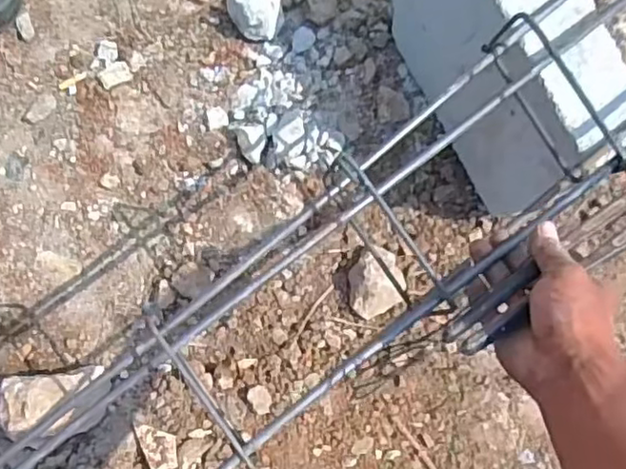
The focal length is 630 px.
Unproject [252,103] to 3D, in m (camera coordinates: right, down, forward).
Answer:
(-0.077, -0.150, 0.757)

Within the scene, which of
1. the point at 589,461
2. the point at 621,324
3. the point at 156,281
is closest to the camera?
the point at 589,461

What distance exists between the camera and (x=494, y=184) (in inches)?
29.29

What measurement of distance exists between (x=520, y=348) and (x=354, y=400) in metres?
0.341

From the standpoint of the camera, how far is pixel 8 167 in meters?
0.712

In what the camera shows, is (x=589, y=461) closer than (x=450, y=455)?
Yes

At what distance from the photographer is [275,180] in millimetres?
750

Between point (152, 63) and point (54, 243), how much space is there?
242 mm

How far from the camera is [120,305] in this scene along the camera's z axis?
0.720m

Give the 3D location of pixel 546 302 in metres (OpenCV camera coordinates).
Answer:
(0.142, 0.046, 0.420)

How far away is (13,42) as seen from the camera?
2.384ft

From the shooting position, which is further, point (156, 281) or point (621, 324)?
point (621, 324)

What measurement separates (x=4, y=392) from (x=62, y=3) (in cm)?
46.3

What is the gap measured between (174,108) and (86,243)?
7.50 inches

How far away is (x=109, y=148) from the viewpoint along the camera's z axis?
72.7 cm

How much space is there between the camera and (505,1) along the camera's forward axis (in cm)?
60.3

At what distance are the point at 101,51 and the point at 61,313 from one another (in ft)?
1.029

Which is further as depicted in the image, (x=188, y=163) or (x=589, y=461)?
(x=188, y=163)

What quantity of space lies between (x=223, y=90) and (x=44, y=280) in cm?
30.8

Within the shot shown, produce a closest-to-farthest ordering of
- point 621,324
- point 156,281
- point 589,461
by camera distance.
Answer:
point 589,461 → point 156,281 → point 621,324

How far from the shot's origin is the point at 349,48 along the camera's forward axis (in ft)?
2.566

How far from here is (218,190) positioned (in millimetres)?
748

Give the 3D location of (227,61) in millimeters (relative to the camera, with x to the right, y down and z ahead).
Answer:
(-107, -200, 764)
